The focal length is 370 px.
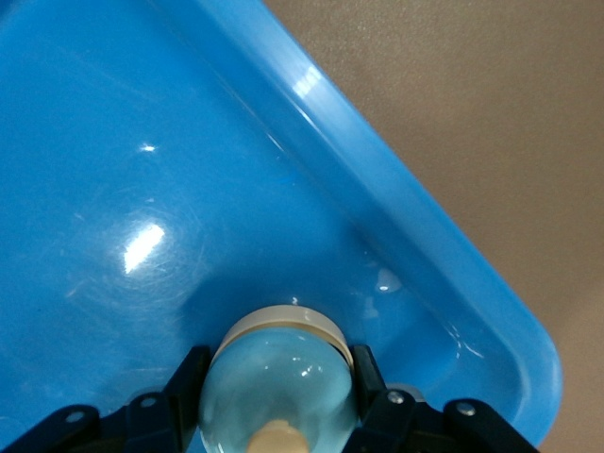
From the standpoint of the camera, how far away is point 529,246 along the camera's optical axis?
0.487ft

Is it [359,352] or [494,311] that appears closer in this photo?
[494,311]

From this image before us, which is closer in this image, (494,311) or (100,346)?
(494,311)

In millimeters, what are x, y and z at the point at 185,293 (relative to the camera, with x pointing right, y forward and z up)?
(-48, 146, -26)

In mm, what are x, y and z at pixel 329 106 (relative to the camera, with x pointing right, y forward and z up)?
(7, 106, 36)

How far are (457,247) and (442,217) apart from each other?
11 mm

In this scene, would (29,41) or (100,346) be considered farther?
(100,346)

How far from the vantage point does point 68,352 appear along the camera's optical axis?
0.15m

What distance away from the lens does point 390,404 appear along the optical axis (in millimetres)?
108

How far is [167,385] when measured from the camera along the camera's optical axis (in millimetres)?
124

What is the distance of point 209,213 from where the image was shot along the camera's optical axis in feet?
0.46

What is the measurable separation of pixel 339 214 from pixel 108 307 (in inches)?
3.92

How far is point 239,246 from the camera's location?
5.63 inches

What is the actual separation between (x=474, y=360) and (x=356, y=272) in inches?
2.30

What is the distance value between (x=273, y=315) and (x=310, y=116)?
0.08 m

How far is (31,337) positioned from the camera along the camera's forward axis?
0.483ft

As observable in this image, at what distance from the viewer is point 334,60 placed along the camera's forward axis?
0.443 ft

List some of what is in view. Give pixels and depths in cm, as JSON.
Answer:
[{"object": "blue bell", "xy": [279, 393], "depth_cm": 12.0}, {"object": "tray wall", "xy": [396, 226], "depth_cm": 11.5}]
